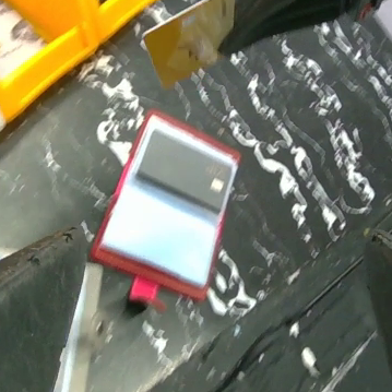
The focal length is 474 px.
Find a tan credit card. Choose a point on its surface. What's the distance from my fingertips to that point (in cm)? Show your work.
Where the fingertips would meet: at (223, 239), depth ≈ 14.9 cm
Tan credit card: at (191, 34), depth ≈ 28.0 cm
Forward = object depth - fingertip depth = 28.0 - 14.9 = 13.1 cm
Right of the fingertips ≈ -2.1 cm
Down from the fingertips ≈ -10.6 cm
Straight-line distance = √(forward² + right² + down²) = √(13.1² + (-2.1)² + (-10.6)²) = 17.0 cm
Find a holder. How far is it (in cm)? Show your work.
Pixel: (167, 205)
Opposite edges: (114, 192), (220, 236)
Size in the image = √((220 - 114)² + (236 - 192)²) = 115 px
Actual size ≈ 10.3 cm
Depth = focal length · actual size / size in the image = 474 · 10.3 / 115 = 42.5 cm
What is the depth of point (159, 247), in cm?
39.7
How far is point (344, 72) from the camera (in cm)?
65.3
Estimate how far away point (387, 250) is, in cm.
12.9
